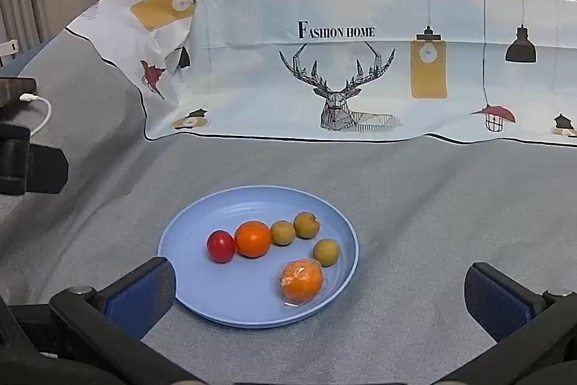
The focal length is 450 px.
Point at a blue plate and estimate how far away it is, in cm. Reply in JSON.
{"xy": [237, 294], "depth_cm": 40.4}
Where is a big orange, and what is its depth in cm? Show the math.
Position in the image: (254, 238)
Opposite edges: (234, 239), (271, 239)
Span in the image = 271 - 234 = 37 px
Actual span: about 3.7 cm
Depth = focal length * actual span / span in the image = 450 * 3.7 / 37 = 45.0 cm
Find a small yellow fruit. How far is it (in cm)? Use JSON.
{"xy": [307, 227], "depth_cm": 46.6}
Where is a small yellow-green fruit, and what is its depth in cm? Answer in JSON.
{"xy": [327, 248], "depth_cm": 43.5}
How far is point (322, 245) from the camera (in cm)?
43.9
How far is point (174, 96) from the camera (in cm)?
74.6
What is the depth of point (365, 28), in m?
0.72
